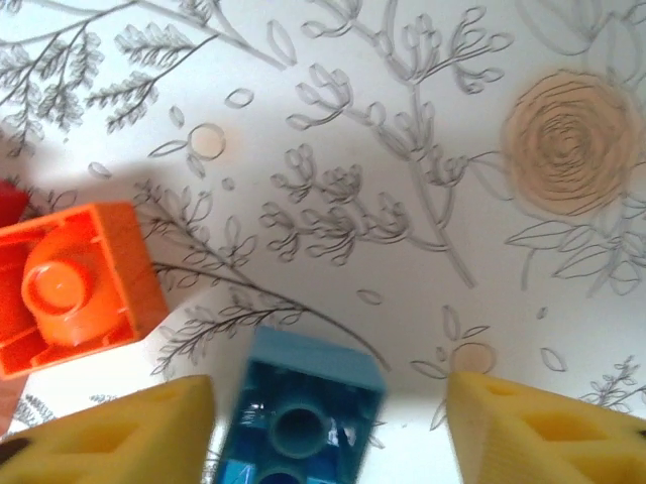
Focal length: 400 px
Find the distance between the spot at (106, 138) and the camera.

Approximately 9.8 cm

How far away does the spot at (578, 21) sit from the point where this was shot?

Approximately 10.2 cm

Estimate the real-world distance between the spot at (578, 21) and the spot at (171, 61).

Approximately 10.6 cm

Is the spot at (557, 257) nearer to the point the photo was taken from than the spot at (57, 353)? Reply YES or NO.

NO

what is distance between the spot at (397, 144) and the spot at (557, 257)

Approximately 5.6 cm

